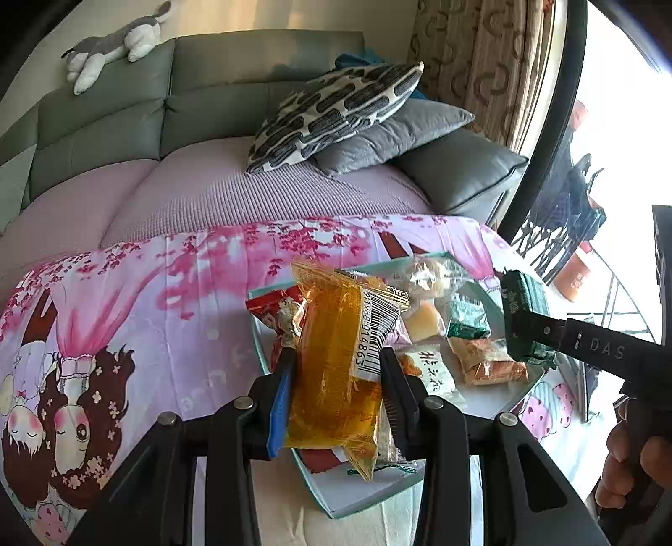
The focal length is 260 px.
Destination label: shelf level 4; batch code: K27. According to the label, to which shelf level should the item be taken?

Shelf level 4

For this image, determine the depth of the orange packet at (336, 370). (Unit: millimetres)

About 99 mm.

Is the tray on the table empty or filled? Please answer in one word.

Filled

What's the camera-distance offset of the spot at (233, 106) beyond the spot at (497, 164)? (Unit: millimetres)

About 199 mm.

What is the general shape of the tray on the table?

The tray is roughly rectangular.

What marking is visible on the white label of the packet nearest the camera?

The white label bears a black barcode.

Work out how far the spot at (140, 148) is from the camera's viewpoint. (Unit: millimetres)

About 631 mm.

